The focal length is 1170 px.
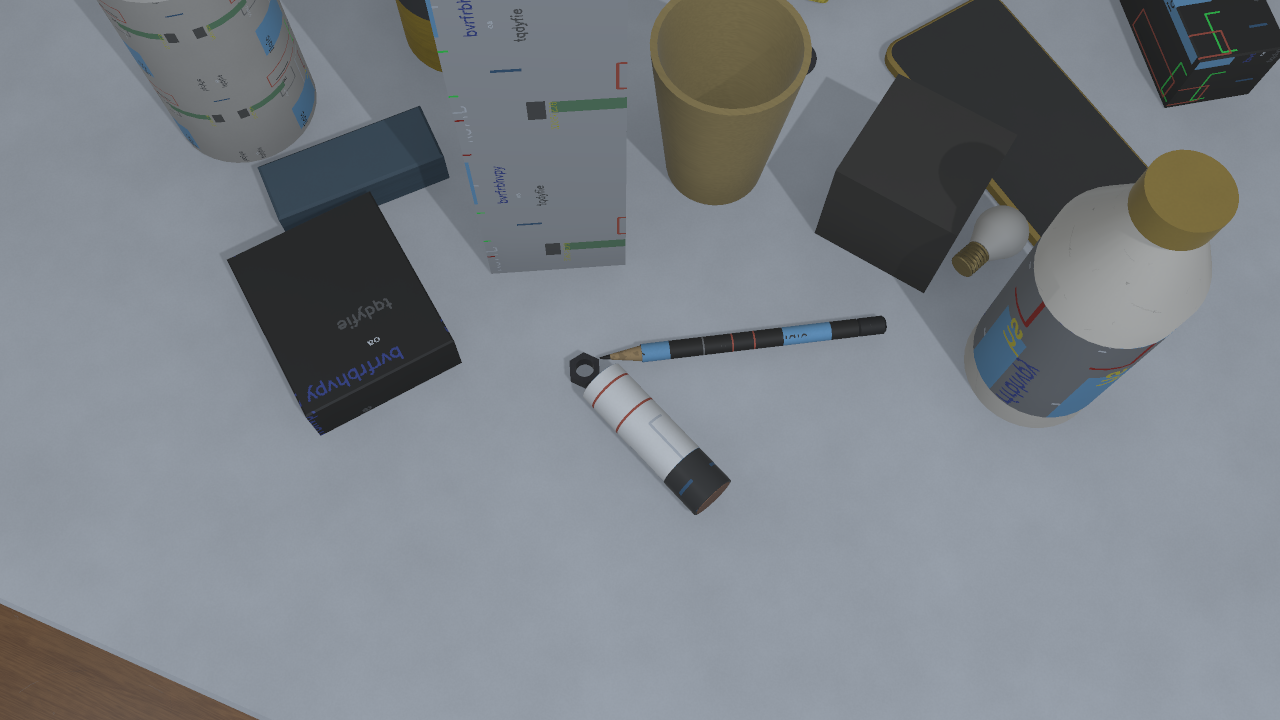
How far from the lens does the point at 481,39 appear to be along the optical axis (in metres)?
0.370

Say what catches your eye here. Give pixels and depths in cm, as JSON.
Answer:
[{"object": "pen", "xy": [752, 340], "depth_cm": 51.2}, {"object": "bulb", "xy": [993, 239], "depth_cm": 51.8}]

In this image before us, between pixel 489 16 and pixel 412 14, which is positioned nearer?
pixel 489 16

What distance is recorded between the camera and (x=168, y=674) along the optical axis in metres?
0.466

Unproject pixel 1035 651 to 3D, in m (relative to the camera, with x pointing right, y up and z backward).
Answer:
(0.161, -0.118, -0.474)

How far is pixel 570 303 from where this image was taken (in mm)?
526

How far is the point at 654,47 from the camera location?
46.7 cm

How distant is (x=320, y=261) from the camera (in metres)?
0.501

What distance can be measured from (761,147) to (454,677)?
0.252 metres

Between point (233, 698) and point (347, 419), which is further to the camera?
point (347, 419)

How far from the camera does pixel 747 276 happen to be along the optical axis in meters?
0.532

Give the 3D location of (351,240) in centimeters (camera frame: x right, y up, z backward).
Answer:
(-12.5, 5.2, -50.5)

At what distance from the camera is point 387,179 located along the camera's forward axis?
0.524m

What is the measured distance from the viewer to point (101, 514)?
1.600 feet

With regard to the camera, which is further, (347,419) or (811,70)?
(811,70)

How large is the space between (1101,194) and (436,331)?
264 millimetres

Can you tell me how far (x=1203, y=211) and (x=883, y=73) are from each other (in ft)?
0.760

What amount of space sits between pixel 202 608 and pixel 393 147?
8.46 inches
